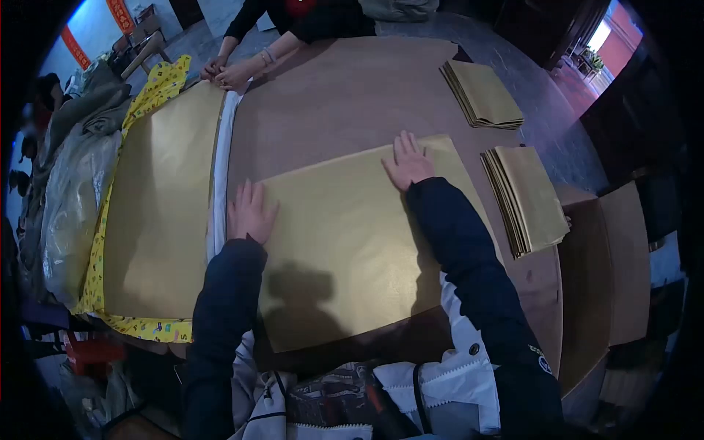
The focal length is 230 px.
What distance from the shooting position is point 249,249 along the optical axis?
0.376 meters

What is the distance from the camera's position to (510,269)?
1.317 ft

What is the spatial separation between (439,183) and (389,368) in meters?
0.318

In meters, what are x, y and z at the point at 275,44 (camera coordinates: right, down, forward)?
(-0.202, -0.465, 0.434)

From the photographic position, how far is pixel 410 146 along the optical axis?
1.500ft

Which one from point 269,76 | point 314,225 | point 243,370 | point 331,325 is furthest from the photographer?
point 269,76

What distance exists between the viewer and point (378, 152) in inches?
18.50

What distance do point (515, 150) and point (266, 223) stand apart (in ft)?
1.975

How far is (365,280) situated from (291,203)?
20.4 cm

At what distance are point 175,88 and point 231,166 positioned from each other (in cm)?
52.8

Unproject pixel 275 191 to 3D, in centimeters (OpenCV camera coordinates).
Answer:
(-15.4, -5.9, 43.6)

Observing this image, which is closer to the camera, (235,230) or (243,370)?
(243,370)

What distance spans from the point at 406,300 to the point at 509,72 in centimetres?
240.4

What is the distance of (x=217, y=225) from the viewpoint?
1.279 ft

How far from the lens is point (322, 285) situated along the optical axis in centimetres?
39.5

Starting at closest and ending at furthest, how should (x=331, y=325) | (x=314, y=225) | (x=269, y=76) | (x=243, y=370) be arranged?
(x=243, y=370) < (x=331, y=325) < (x=314, y=225) < (x=269, y=76)

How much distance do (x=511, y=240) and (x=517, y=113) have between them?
368mm

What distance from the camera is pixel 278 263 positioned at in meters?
0.403

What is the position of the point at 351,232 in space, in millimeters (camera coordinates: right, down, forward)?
(0, 22, 423)

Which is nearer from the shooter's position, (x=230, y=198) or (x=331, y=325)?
(x=331, y=325)

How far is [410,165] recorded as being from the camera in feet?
1.404

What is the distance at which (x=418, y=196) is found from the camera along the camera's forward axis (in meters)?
0.398
